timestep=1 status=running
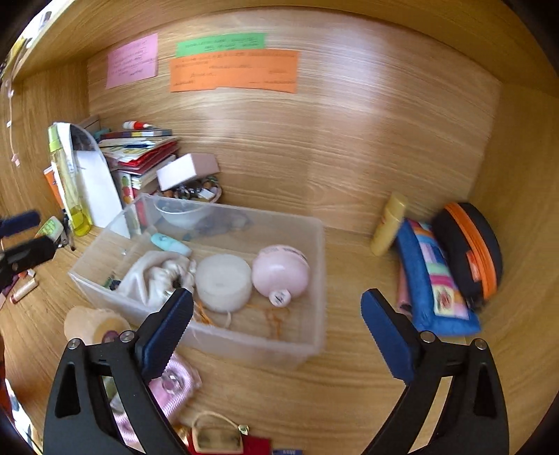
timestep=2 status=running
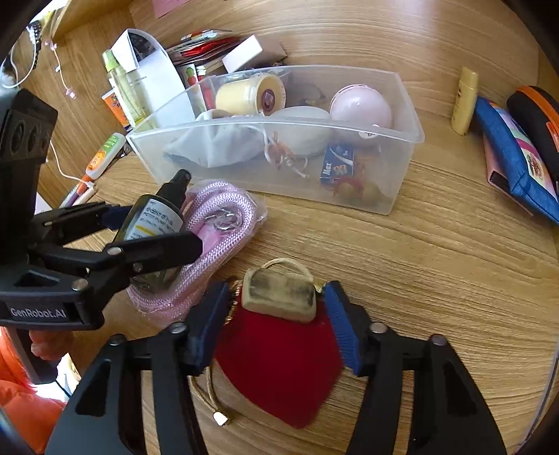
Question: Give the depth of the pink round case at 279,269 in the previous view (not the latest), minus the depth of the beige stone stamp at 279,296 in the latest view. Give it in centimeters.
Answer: 10.1 centimeters

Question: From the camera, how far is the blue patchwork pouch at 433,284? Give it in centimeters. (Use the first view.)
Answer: 19.7 centimeters

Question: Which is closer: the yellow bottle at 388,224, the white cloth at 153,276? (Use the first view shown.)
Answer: the white cloth

